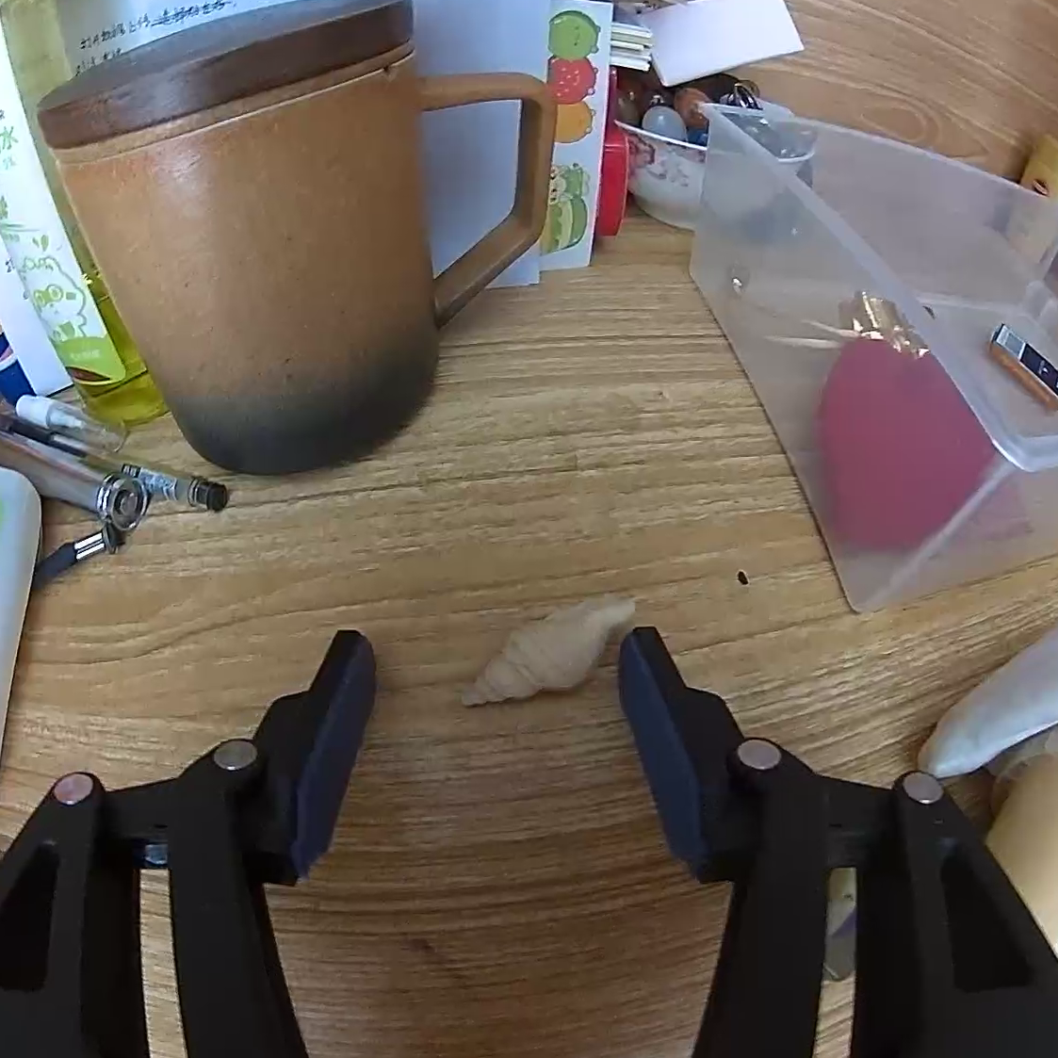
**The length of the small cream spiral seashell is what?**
about 4.3 centimeters

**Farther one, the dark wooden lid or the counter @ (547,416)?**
the counter

